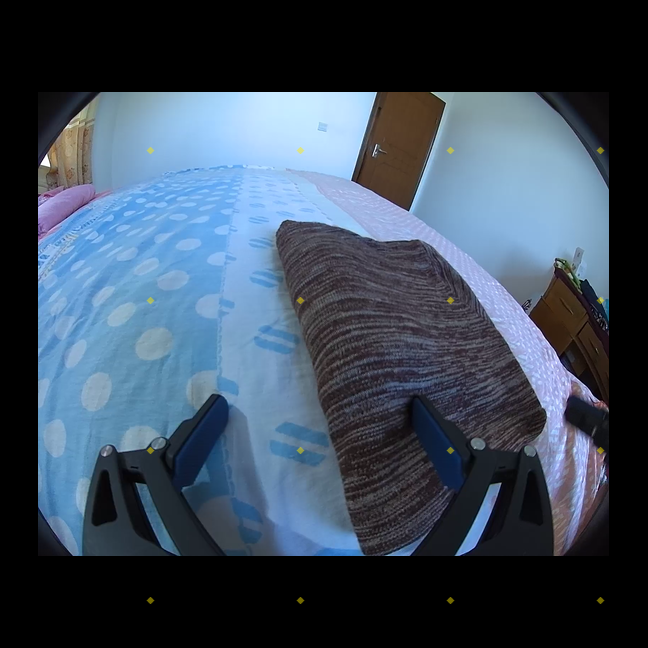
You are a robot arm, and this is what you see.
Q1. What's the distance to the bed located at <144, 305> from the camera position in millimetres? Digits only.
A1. 136

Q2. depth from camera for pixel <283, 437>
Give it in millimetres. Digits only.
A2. 100

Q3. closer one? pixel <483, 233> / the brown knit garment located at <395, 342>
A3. brown knit garment located at <395, 342>

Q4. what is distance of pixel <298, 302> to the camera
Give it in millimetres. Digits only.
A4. 142

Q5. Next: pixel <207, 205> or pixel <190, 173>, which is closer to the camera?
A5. pixel <207, 205>

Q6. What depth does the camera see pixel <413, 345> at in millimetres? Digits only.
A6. 123

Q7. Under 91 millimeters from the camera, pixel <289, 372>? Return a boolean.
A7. False

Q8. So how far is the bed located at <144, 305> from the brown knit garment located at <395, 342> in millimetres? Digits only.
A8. 186

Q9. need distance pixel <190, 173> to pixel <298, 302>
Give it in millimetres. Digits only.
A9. 1037

